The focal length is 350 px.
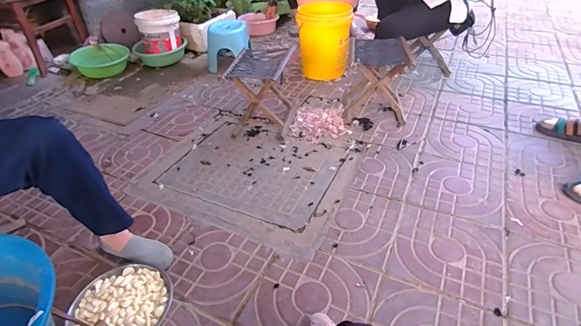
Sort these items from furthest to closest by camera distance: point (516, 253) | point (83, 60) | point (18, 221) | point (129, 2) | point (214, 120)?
point (129, 2)
point (83, 60)
point (214, 120)
point (18, 221)
point (516, 253)

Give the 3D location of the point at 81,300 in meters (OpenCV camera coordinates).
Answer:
(-0.523, 0.344, 0.868)

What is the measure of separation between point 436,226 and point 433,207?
85 millimetres

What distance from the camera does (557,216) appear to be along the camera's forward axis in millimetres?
1134

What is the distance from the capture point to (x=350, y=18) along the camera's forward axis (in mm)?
1838

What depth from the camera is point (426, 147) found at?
57.36 inches

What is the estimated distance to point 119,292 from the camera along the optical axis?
879 millimetres

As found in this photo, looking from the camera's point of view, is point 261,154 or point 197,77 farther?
point 197,77

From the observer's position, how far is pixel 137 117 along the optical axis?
171.4 cm

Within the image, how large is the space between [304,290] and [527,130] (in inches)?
49.70

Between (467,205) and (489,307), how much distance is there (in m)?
0.377

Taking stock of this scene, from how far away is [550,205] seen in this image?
116.8cm

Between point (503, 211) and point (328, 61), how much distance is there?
116.7 centimetres

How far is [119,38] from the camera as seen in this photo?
2318 millimetres

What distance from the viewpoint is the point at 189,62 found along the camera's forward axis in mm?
2223

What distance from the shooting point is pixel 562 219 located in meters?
1.122

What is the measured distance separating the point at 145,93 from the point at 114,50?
49.5cm

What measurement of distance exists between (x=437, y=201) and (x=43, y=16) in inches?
93.99

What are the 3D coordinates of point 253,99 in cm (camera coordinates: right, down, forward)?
(-16.1, -27.6, 151.1)

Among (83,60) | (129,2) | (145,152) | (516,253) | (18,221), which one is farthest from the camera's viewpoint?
(129,2)

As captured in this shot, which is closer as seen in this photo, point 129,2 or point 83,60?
point 83,60

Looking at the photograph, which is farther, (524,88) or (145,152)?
(524,88)

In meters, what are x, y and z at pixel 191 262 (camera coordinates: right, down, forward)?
(-0.294, 0.295, 1.032)
